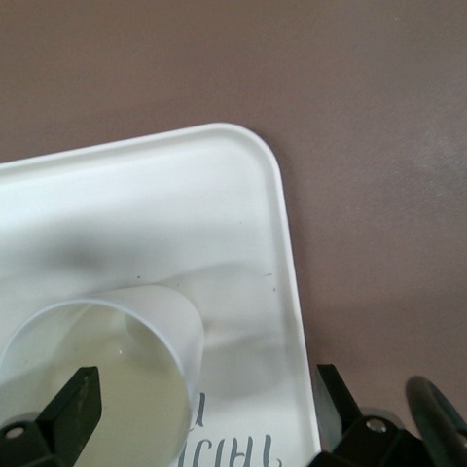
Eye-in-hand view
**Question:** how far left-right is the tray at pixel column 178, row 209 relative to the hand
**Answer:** Left by 1.9 cm.

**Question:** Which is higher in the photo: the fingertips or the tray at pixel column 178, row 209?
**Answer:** The tray at pixel column 178, row 209.

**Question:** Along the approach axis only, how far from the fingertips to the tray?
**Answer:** Around 5.9 cm.

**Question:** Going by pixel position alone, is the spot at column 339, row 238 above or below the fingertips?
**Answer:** Above.

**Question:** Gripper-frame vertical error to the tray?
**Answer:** Up by 6.8 cm.

